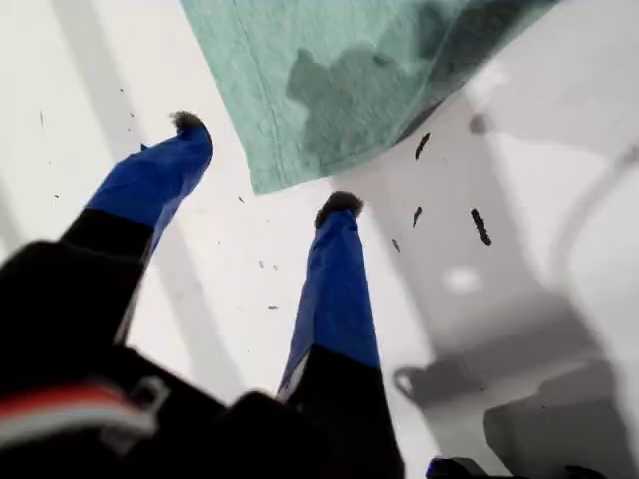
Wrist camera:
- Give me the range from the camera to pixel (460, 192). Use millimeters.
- 197 mm
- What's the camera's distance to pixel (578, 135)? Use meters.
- 0.170 m
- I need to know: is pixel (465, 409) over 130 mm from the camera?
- yes
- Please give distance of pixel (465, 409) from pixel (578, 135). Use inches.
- 5.4 in
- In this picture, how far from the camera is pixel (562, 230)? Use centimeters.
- 18.5 cm
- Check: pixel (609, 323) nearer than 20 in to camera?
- yes
